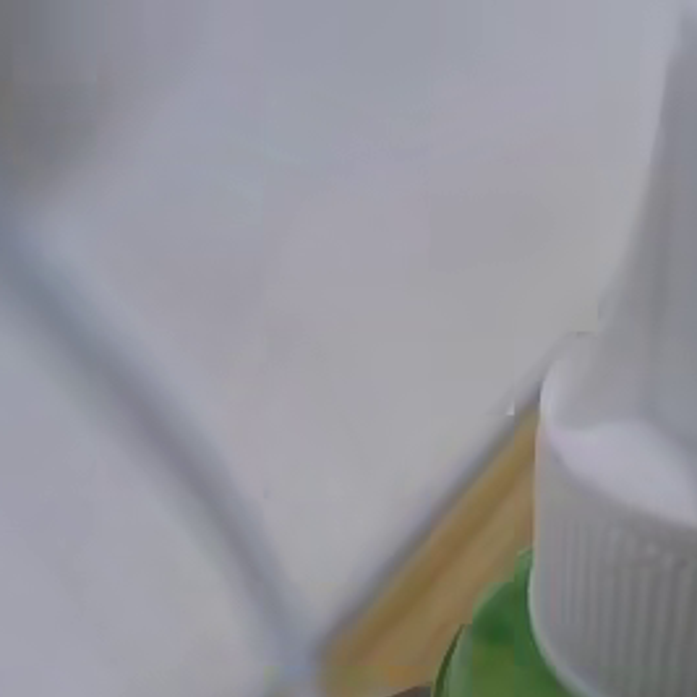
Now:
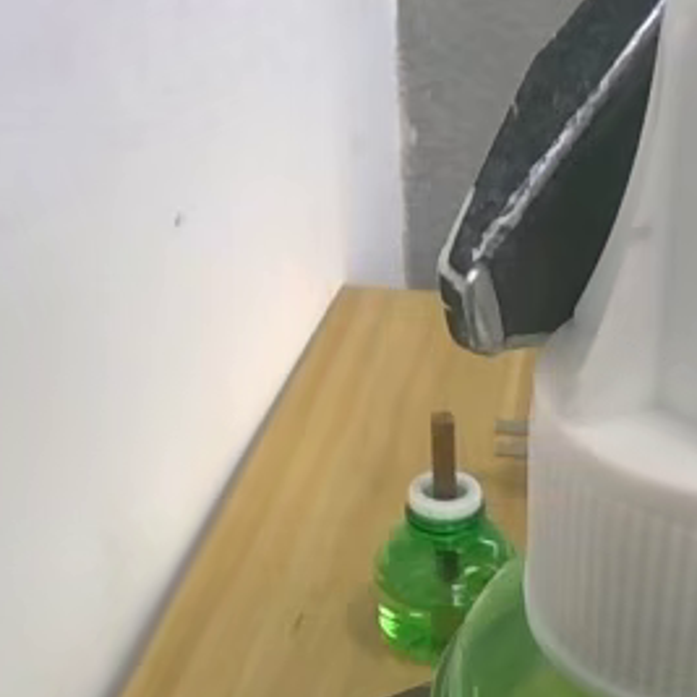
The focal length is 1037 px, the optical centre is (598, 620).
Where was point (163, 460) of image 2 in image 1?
[591, 216]
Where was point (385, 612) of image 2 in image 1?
out of view
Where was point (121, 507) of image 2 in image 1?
[553, 243]
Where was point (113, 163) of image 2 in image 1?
out of view
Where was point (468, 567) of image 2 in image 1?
out of view
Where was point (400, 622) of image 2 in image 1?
out of view
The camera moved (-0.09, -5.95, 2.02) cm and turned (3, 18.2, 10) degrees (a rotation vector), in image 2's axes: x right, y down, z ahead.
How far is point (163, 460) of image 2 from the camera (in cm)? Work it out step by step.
Match in image 1: (591, 216)
Lens distortion: small
Without the rotation = (591, 216) rotated by (-3, -18.2, -10) degrees = (184, 291)
Disparity in y = 291 - 460 = -169 px
Pixels from centre = 291 - 620 = -329 px
Depth = (focal length * move down - pixels from centre * move ahead) / disparity = (1037 * (-5.95) - (-329) * 2.02) / (-169) = (-6170.15 - (-664.58)) / (-169) = -5505.57 / (-169) = 32.6 cm
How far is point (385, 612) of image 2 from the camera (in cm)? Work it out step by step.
Match in image 1: out of view, so can't triangulate
Depth ≈ 31.7 cm
